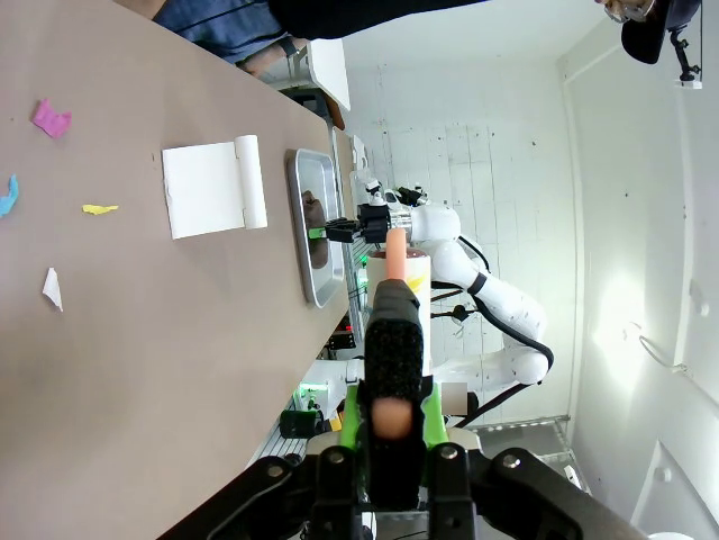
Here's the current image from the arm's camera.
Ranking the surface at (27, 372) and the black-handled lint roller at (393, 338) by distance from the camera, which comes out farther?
the surface at (27, 372)
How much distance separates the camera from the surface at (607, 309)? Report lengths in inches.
117.9in
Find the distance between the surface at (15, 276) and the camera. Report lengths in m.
0.218m
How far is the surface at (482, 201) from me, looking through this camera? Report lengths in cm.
365.5cm
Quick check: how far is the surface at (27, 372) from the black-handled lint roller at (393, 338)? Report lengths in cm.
27.8cm
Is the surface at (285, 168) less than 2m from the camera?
yes
